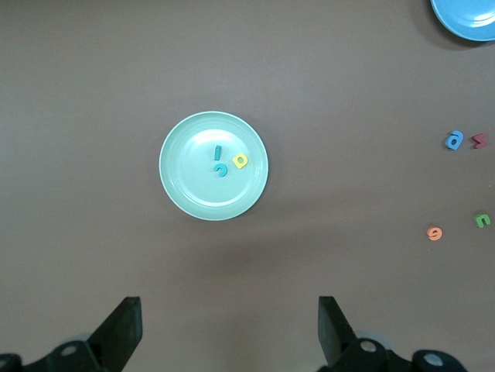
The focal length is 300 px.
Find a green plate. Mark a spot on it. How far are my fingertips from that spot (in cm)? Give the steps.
Where the fingertips would meet: pixel (231, 303), depth ≈ 16.4 cm
Green plate: pixel (213, 190), depth ≈ 56.6 cm
Ahead = object depth - fingertip depth = 56.6 - 16.4 = 40.2 cm
Right of the fingertips ≈ -5.8 cm
Down from the fingertips ≈ -6.1 cm
Straight-line distance = sqrt(ahead^2 + right^2 + down^2) = sqrt(40.2^2 + (-5.8)^2 + (-6.1)^2) = 41.1 cm
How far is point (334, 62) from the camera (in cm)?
53.8
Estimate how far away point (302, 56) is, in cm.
53.7
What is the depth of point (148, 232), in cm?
58.7
